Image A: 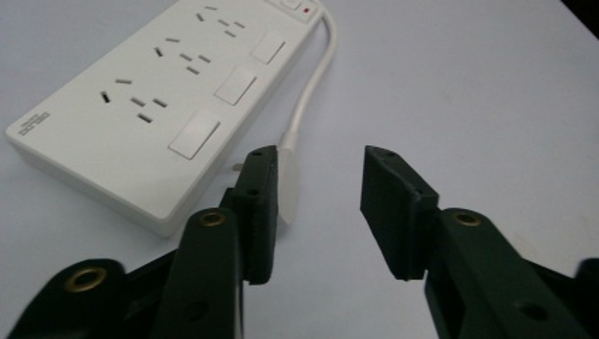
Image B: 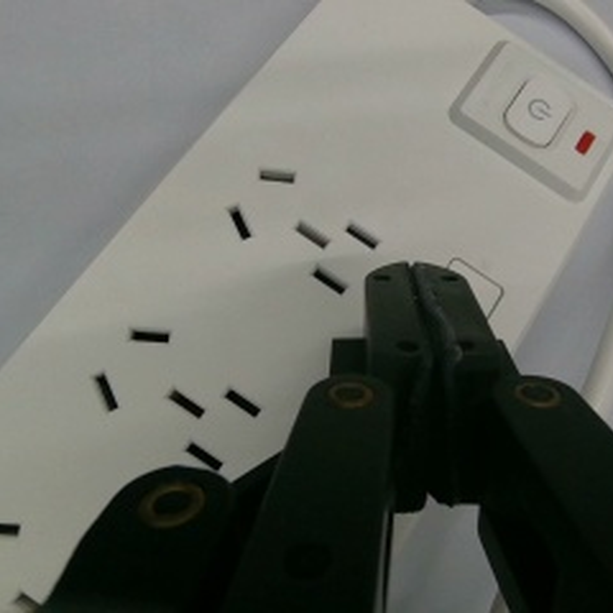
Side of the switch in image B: right.
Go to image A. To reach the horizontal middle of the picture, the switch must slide right.
